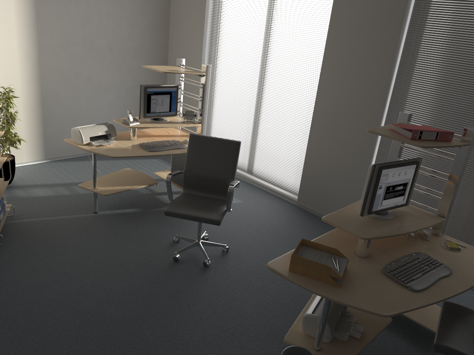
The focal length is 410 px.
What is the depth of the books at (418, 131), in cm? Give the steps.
Opposite edges: (390, 129), (453, 134)
True size ≈ 43.9 cm
Size in pixels = sqrt((453 - 390)^2 + (134 - 129)^2) = 63 px
Distance = focal length * true size / size in pixels = 410 * 43.9 / 63 = 285.7 cm
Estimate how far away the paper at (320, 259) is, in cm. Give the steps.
Opposite edges: (300, 246), (345, 268)
True size ≈ 30.0 cm
Size in pixels = sqrt((345 - 300)^2 + (268 - 246)^2) = 50 px
Distance = focal length * true size / size in pixels = 410 * 30.0 / 50 = 246.0 cm
